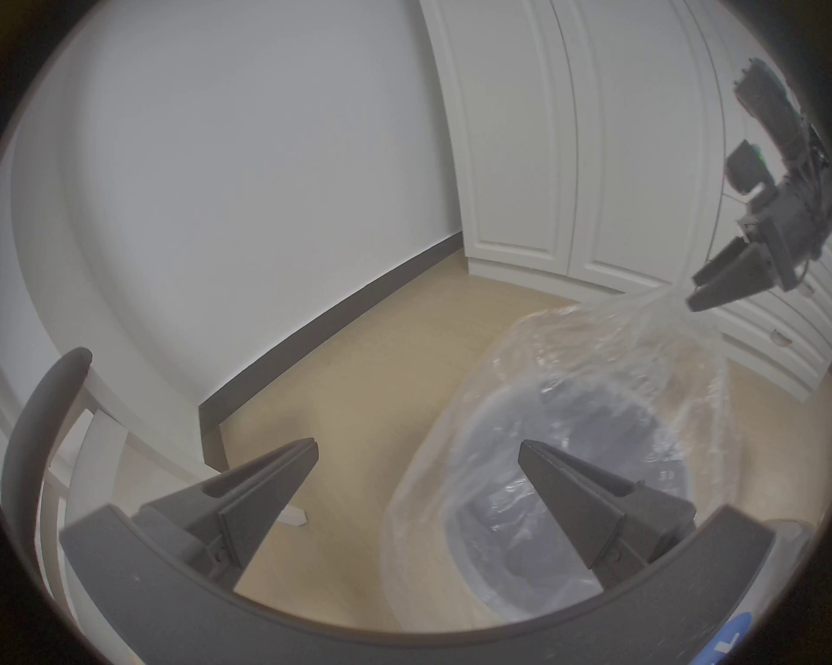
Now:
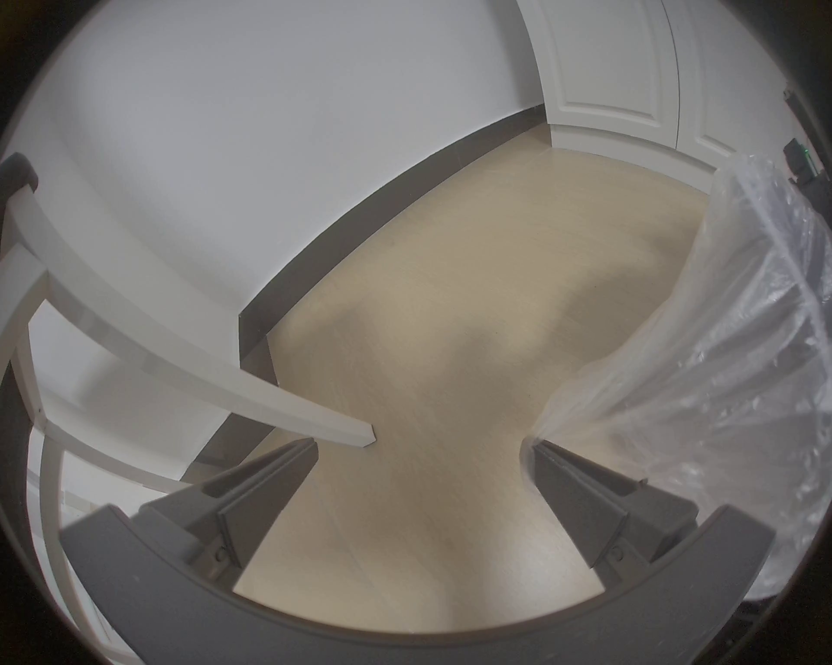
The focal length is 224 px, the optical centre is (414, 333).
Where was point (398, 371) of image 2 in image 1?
[324, 473]
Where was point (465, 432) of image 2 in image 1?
[366, 517]
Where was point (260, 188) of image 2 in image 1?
[228, 308]
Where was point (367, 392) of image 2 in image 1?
[301, 486]
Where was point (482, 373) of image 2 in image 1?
[380, 478]
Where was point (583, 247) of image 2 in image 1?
[466, 380]
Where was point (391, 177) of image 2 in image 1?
[333, 303]
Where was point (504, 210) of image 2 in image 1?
[416, 342]
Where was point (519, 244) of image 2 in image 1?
[420, 377]
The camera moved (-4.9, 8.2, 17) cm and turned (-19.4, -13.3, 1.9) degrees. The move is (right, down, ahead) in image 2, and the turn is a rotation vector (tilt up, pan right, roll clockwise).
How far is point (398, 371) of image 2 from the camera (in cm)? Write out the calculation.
In image 1: (324, 473)
Lens distortion: too large to triangulate
Depth ≈ 33.3 cm
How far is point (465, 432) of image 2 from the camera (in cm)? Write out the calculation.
In image 1: (366, 517)
Lens distortion: too large to triangulate
Depth ≈ 25.2 cm
